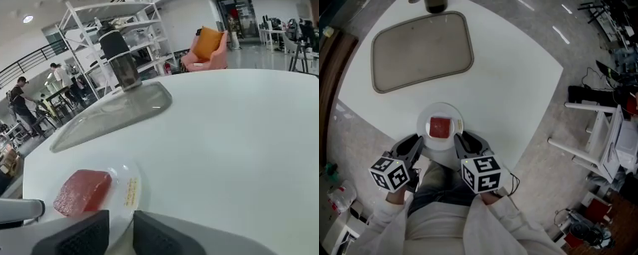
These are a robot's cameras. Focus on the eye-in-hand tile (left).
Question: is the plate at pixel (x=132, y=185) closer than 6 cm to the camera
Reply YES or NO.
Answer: NO

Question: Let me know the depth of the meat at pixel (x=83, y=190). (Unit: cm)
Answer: I'd say 11.2 cm.

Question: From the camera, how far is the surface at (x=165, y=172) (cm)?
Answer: Around 14.2 cm.

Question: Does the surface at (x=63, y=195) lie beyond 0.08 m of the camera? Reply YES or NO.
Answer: YES

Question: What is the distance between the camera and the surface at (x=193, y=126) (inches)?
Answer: Close to 8.0 in.

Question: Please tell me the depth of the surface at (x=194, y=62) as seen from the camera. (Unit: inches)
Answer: Looks like 84.0 in.

